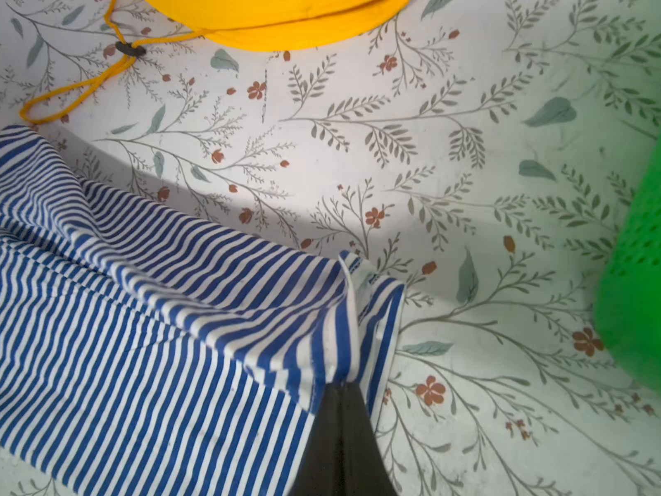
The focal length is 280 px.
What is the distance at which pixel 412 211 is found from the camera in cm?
18.4

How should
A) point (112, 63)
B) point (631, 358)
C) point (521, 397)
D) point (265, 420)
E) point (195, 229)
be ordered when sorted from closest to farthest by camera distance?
point (631, 358), point (521, 397), point (265, 420), point (195, 229), point (112, 63)

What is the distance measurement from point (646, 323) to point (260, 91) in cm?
26.5

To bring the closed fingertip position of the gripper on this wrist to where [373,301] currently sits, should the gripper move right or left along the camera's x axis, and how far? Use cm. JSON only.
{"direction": "right", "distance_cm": 2.4}

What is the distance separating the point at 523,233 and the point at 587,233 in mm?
35

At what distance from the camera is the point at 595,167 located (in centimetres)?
16.3

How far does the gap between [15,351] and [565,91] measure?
1.445 feet

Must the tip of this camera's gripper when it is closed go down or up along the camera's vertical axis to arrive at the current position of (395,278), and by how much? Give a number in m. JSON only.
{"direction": "up", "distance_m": 0.030}

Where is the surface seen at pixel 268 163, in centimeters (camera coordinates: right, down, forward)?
(-4.7, -6.2, 21.5)

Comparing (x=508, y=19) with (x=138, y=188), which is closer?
(x=508, y=19)

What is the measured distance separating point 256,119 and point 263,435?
0.21m

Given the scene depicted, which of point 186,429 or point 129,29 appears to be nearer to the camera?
point 186,429

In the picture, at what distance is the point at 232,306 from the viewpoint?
0.623ft

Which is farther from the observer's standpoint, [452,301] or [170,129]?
[170,129]

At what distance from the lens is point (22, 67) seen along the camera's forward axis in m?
0.30

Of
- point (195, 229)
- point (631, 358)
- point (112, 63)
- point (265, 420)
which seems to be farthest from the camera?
point (112, 63)

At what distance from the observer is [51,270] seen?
23.2 centimetres

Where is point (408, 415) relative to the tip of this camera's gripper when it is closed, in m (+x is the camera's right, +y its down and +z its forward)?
(0.043, 0.045, 0.069)

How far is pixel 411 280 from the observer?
0.18m

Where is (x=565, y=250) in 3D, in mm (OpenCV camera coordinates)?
(141, 1, 159)

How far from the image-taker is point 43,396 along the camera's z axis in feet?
0.72

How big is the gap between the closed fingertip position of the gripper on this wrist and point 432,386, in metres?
0.09

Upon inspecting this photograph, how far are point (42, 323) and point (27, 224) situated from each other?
0.09 m

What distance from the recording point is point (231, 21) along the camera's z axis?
0.770 feet

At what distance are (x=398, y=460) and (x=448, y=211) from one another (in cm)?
14.5

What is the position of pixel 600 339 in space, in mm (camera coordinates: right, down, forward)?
(147, 47, 145)

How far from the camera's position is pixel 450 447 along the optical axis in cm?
15.7
